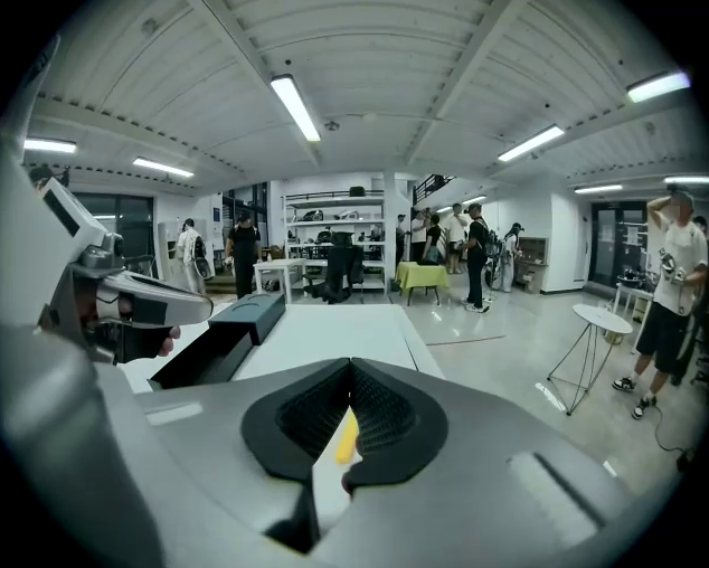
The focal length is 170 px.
point <291, 274> vs the drawer at <202, 348> nearer ... the drawer at <202, 348>
point <366, 352> distance to camera ... 0.38 m
point <353, 201> compared to point <287, 316>, nearer ... point <287, 316>
point <434, 300> z distance from camera ... 2.90 m
point-to-point distance the drawer at <202, 348>–point <287, 316> ... 0.29 m
